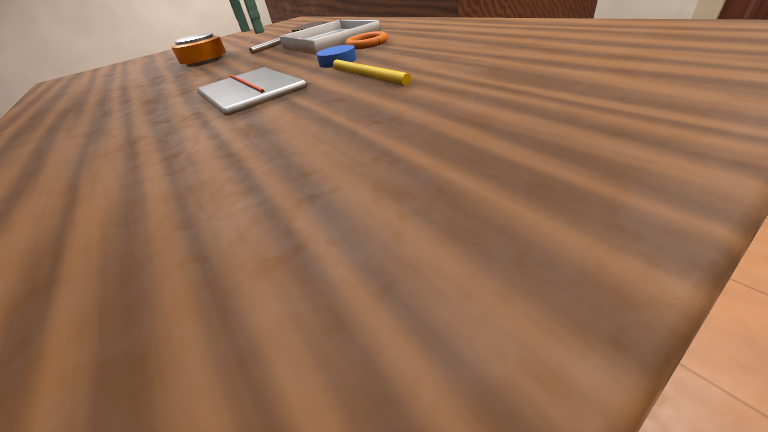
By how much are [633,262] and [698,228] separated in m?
0.05

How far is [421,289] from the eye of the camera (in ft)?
0.51

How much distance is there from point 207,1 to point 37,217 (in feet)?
12.79

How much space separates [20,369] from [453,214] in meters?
0.24

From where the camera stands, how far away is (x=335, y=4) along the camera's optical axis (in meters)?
1.81

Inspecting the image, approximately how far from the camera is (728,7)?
7.601 feet

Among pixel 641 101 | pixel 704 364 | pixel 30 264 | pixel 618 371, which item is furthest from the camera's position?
pixel 704 364

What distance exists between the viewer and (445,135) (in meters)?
0.28

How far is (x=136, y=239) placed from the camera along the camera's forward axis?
0.748ft

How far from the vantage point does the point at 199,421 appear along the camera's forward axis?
0.12m

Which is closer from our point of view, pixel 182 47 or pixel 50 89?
pixel 182 47

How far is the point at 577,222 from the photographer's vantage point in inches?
6.90

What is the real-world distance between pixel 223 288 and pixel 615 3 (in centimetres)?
390.6

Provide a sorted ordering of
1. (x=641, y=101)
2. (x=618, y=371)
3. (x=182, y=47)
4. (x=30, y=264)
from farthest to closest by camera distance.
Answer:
1. (x=182, y=47)
2. (x=641, y=101)
3. (x=30, y=264)
4. (x=618, y=371)

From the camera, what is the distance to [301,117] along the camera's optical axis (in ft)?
1.22

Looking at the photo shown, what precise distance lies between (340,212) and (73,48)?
399.4 cm

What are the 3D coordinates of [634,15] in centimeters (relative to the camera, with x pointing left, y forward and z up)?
(-220.6, 270.5, 176.6)

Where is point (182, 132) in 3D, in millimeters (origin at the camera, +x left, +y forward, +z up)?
(260, 396, 108)

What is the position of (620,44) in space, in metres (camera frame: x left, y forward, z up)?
(-0.311, 0.404, 0.226)

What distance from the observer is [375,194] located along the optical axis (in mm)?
226

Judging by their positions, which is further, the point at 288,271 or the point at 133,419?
the point at 288,271

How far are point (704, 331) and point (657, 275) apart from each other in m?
1.10

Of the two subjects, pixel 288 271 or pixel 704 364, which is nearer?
pixel 288 271
